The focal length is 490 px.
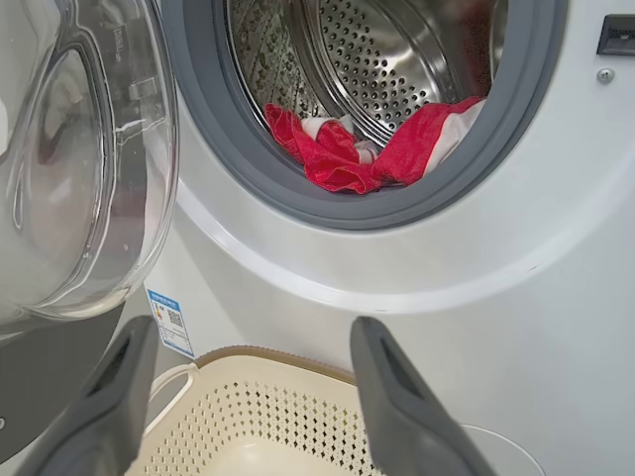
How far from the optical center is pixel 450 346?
0.454 m

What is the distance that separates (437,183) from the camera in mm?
410

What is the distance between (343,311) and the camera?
50.0 centimetres

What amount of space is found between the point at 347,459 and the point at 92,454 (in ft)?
1.854

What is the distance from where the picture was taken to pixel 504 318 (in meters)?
0.414

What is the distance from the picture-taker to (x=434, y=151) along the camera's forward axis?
0.466 metres

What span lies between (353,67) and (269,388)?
51.7 cm

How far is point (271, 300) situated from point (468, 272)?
221 millimetres

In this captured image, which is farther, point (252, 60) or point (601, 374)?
point (252, 60)

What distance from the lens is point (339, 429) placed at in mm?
567

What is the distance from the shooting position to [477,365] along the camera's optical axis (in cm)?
44.8

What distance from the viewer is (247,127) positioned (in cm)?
54.5

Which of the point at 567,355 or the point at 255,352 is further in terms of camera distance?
the point at 255,352

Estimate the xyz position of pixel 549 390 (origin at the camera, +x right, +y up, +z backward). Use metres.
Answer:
(0.189, -0.127, -0.422)

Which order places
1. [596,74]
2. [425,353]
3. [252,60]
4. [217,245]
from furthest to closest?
[252,60]
[217,245]
[425,353]
[596,74]

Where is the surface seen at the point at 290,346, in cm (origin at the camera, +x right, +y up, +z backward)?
(-3.4, -13.2, -57.7)

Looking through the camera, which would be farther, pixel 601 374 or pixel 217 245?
pixel 217 245

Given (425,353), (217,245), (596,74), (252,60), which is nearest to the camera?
(596,74)

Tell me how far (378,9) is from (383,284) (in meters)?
0.461

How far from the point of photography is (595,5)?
317 millimetres

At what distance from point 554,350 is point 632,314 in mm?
64

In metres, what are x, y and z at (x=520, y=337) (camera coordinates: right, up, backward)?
(0.161, -0.082, -0.414)

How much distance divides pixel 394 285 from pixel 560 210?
0.514ft
